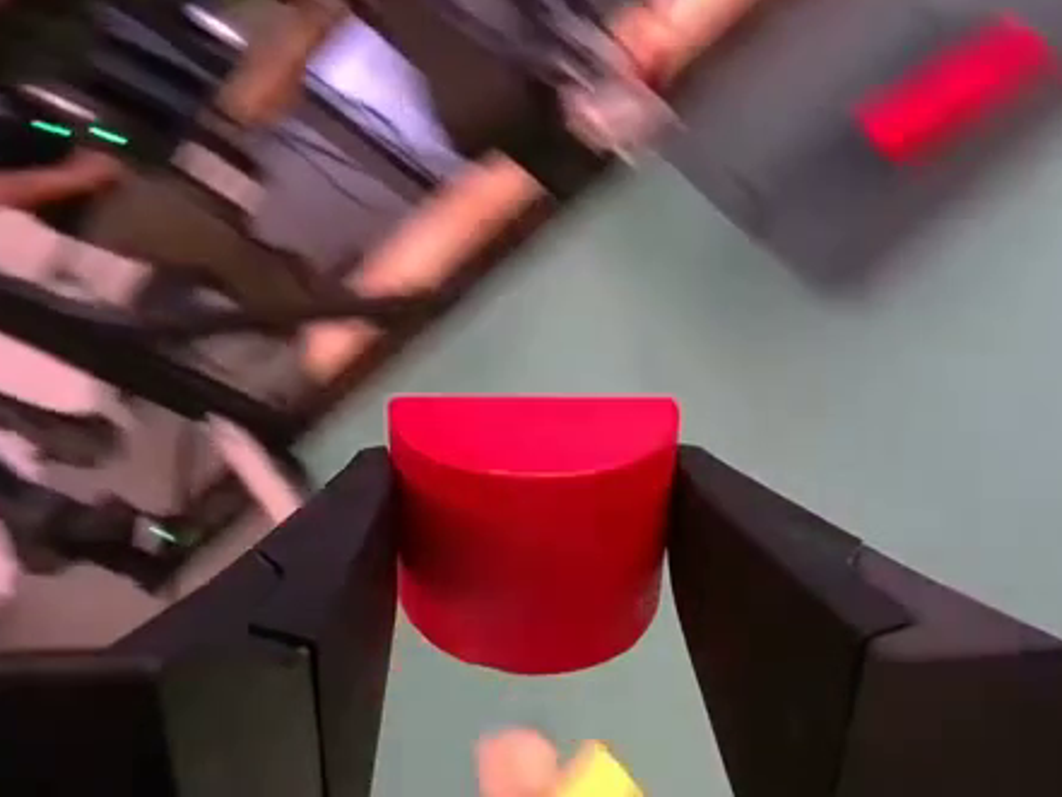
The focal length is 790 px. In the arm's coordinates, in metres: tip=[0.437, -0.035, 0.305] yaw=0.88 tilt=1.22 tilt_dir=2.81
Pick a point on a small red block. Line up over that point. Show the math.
Small red block: pixel (533, 533)
Where the gripper would land: (551, 493)
Offset right in the picture ≈ 0.010 m (measured in the arm's xy plane; from this camera angle, the point appears left of the landing spot)
Offset up in the picture ≈ -0.017 m
Picture right, in the arm's axes = (cos(yaw), sin(yaw)) = (cos(0.88), sin(0.88)) = (0.637, 0.771)
Picture up, in the arm's axes = (-sin(yaw), cos(yaw)) = (-0.771, 0.637)
Move = offset right · picture right + offset up · picture up = 0.010 · (0.637, 0.771) + (-0.017) · (-0.771, 0.637) = (0.019, -0.003) m
New position = tip + move = (0.437, -0.035) + (0.019, -0.003) = (0.456, -0.038) m
Length of the move = √(0.019² + (-0.003)²) = 0.019 m
Lined up to begin with (within 0.02 m)? 0.019 < 0.02, so yes
